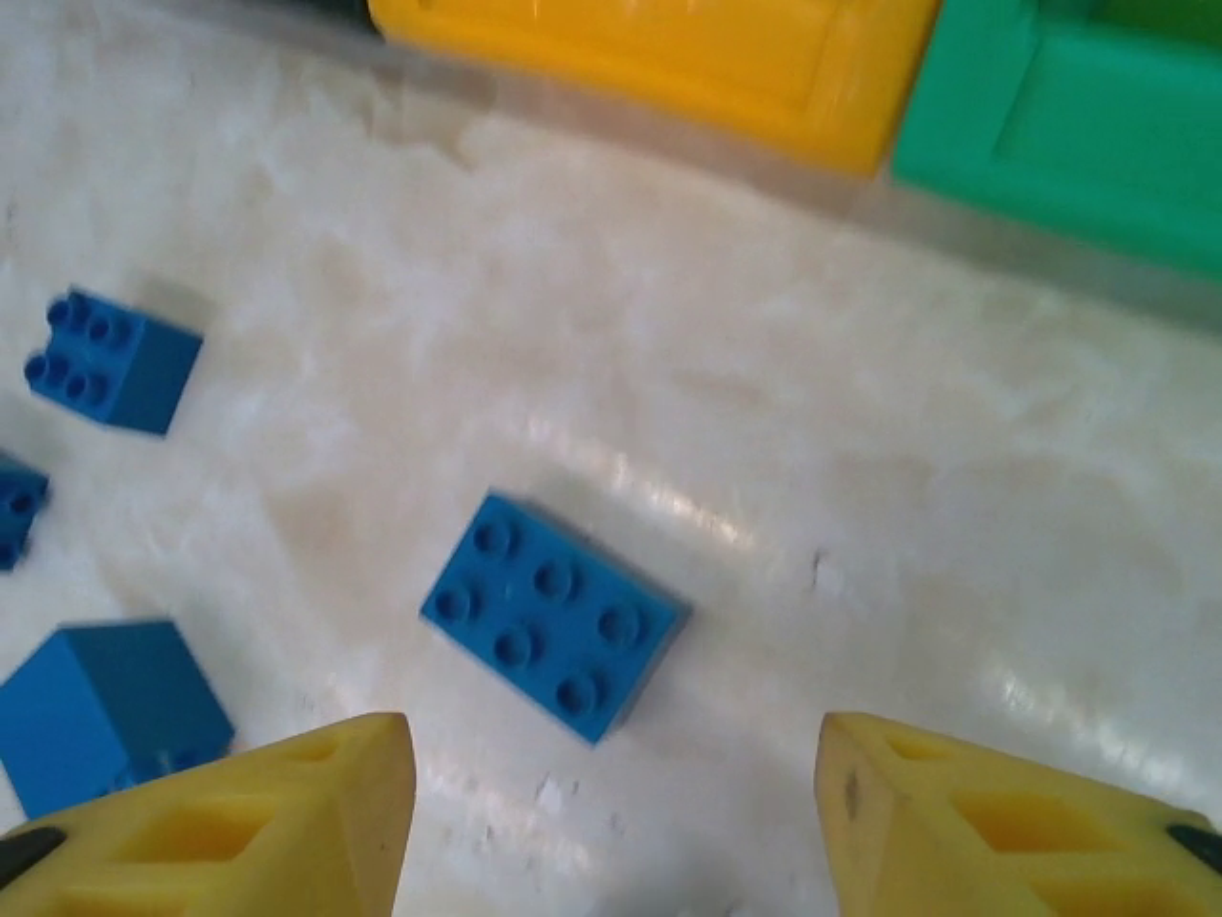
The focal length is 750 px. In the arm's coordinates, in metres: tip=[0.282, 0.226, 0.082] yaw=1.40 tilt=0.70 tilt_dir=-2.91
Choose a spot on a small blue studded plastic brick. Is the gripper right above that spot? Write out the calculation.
Small blue studded plastic brick: at (554, 616)
Where the gripper would land: (716, 689)
Error right in the picture ~ -0.029 m
Error up in the picture ~ 0.015 m
Picture right, in the arm's axes = (cos(yaw), sin(yaw)) = (cos(1.40), sin(1.40)) = (0.170, 0.985)
Picture up, in the arm's axes = (-sin(yaw), cos(yaw)) = (-0.985, 0.170)
Move = error right * picture right + error up * picture up = -0.029 * (0.170, 0.985) + 0.015 * (-0.985, 0.170) = (-0.020, -0.026) m
New position = tip + move = (0.282, 0.226) + (-0.020, -0.026) = (0.262, 0.200) m
Distance to move = sqrt((-0.020)**2 + (-0.026)**2) = 0.033 m
Lined up (within 0.02 m)? 0.033 >= 0.02, so no
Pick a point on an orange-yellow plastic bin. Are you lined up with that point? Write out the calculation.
Orange-yellow plastic bin: at (667, 56)
Where the gripper would land: (716, 689)
Error right in the picture ~ 0.001 m
Error up in the picture ~ 0.121 m
Picture right, in the arm's axes = (cos(yaw), sin(yaw)) = (cos(1.40), sin(1.40)) = (0.170, 0.985)
Picture up, in the arm's axes = (-sin(yaw), cos(yaw)) = (-0.985, 0.170)
Move = error right * picture right + error up * picture up = 0.001 * (0.170, 0.985) + 0.121 * (-0.985, 0.170) = (-0.119, 0.022) m
New position = tip + move = (0.282, 0.226) + (-0.119, 0.022) = (0.163, 0.248) m
Distance to move = sqrt((-0.119)**2 + 0.022**2) = 0.121 m
Lined up (within 0.02 m)? 0.121 >= 0.02, so no
